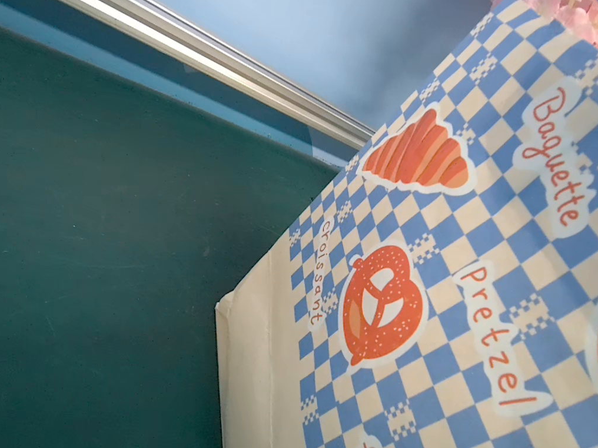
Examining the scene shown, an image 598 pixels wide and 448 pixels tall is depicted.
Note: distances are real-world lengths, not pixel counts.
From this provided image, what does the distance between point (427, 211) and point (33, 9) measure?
0.39m

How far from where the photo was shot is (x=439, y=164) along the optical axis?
0.594 ft

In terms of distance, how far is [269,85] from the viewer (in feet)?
1.54

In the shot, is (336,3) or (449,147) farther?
(336,3)

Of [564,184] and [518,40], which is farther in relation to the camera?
[518,40]

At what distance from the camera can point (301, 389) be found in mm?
204

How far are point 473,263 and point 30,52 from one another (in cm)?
40.0

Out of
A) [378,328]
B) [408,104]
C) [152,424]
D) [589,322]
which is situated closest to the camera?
[589,322]

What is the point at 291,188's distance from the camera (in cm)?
49.1

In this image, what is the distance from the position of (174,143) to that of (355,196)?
250mm

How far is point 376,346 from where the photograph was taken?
17.3 cm

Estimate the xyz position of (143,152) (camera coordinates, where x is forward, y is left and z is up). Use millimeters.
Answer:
(376, 141, 59)

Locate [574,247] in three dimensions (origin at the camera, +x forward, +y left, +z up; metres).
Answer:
(0.124, -0.090, -0.007)

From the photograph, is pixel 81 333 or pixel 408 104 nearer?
pixel 408 104

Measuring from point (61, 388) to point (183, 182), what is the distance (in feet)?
0.67

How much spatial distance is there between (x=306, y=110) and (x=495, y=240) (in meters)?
0.40

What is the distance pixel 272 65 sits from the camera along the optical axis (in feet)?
1.68

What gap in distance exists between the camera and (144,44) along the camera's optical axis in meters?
0.42

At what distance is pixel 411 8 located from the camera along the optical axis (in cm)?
50.8

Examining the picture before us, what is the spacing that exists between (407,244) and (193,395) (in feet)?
0.59

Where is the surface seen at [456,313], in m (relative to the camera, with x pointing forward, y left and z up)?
(0.149, -0.062, -0.033)

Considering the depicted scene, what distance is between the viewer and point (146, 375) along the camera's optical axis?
10.17 inches

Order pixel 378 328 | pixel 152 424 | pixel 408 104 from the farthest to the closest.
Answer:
1. pixel 152 424
2. pixel 408 104
3. pixel 378 328
